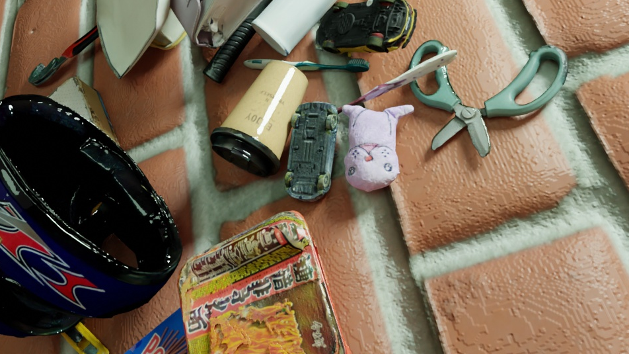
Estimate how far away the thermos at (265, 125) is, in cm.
74.8
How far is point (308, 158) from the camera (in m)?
0.700
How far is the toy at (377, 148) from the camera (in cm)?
68.0
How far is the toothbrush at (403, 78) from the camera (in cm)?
71.7
